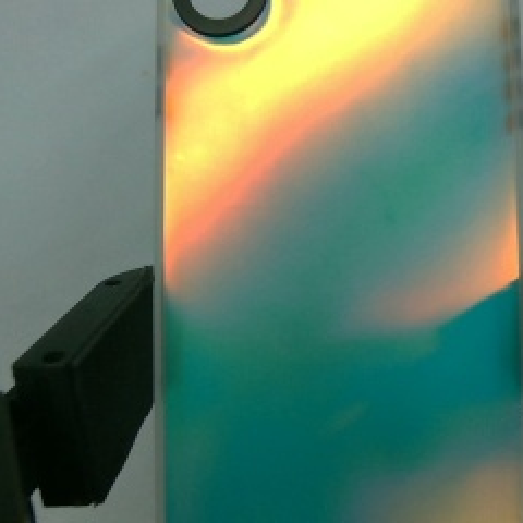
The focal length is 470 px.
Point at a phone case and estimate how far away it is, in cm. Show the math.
Pixel: (343, 406)
Edge pixels: (160, 261), (521, 261)
Size in the image = 521 - 160 = 361 px
Real size ≈ 6.1 cm
Depth = focal length * real size / size in the image = 470 * 6.1 / 361 = 7.9 cm
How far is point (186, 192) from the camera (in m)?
0.08
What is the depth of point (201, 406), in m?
0.08
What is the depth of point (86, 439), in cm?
6.6
